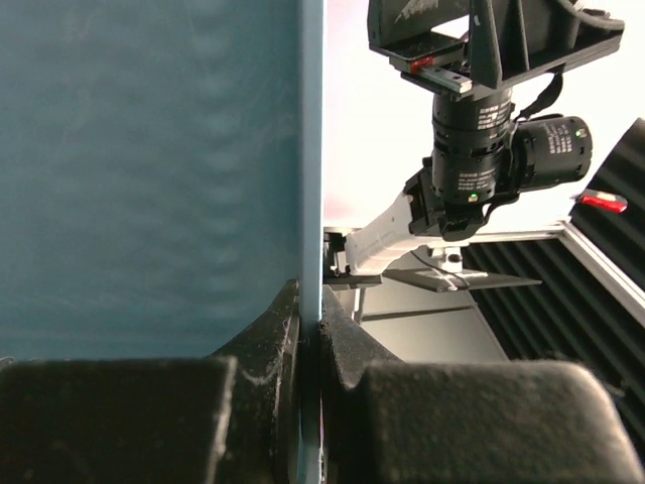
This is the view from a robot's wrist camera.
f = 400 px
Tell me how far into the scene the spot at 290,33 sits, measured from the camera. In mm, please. 161 millimetres
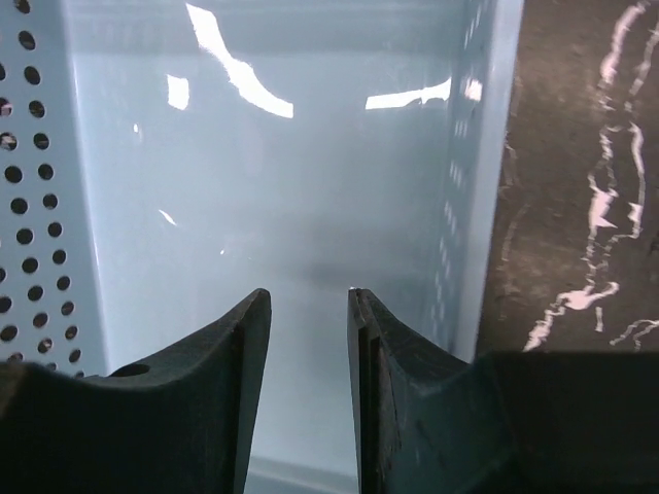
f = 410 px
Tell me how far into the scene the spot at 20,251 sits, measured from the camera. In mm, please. 193 millimetres
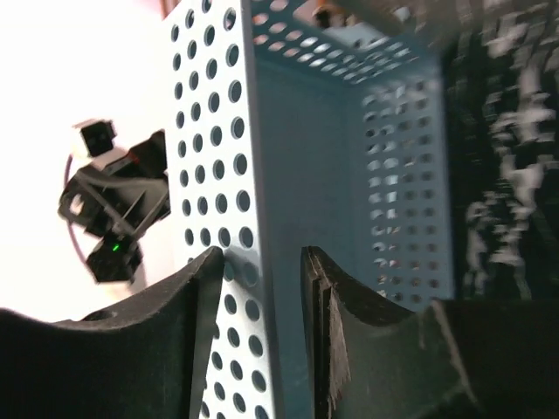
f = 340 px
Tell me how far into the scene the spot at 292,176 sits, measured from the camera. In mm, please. 224 millimetres
